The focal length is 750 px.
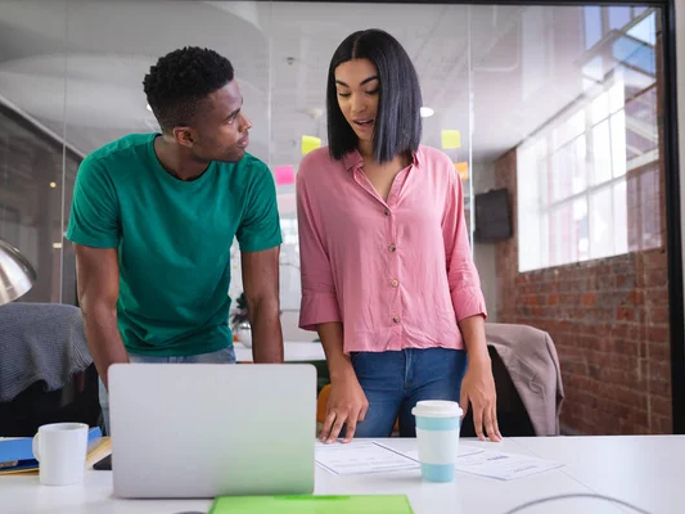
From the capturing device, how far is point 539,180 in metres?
3.78

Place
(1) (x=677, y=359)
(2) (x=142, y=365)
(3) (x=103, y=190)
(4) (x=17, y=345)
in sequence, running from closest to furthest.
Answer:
(2) (x=142, y=365) < (3) (x=103, y=190) < (4) (x=17, y=345) < (1) (x=677, y=359)

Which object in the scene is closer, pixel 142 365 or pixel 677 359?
pixel 142 365

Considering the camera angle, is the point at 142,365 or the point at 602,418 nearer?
the point at 142,365

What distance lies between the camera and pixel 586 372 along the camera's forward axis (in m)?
3.74

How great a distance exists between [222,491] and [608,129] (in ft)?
10.8

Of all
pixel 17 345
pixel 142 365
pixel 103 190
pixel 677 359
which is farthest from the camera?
pixel 677 359

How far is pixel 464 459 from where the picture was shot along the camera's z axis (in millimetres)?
1318

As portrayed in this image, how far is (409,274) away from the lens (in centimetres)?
170

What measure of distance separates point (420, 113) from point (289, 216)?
6.79 ft

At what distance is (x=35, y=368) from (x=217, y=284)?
942 mm

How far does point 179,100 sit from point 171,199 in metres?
0.21

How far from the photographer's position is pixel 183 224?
1631 mm

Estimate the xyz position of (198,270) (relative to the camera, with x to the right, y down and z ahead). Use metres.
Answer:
(-0.32, 0.03, 1.64)

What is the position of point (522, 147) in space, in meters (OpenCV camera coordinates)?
(0.91, -0.55, 3.78)

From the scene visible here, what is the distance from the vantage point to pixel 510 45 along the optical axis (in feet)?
12.5

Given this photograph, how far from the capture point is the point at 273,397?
1002 mm

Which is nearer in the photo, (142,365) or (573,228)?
(142,365)

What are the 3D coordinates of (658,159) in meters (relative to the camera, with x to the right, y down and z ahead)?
(1.56, -0.48, 3.70)

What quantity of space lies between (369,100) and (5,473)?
1.05 meters

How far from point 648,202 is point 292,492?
314cm

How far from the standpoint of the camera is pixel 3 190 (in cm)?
362

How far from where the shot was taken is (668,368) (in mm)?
3636
